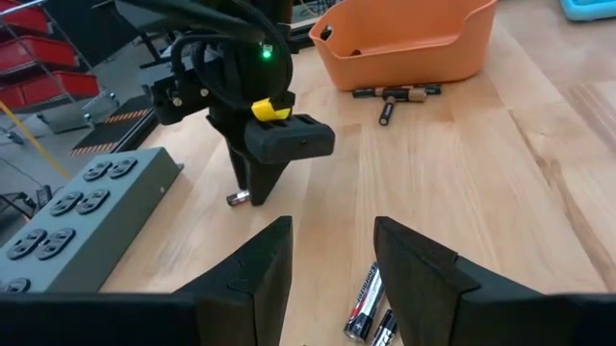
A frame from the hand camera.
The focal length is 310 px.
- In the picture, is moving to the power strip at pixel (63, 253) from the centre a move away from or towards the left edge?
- Towards.
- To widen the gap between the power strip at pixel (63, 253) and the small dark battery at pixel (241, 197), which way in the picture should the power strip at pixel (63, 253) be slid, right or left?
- Left.
